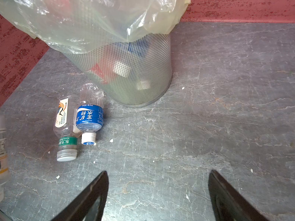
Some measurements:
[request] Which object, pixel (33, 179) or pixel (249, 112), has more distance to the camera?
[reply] pixel (33, 179)
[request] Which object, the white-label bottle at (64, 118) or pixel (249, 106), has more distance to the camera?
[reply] white-label bottle at (64, 118)
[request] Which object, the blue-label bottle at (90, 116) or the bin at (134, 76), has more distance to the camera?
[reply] blue-label bottle
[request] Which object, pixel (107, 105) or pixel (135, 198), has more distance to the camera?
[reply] pixel (107, 105)
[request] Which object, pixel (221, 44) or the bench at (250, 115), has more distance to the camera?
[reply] pixel (221, 44)
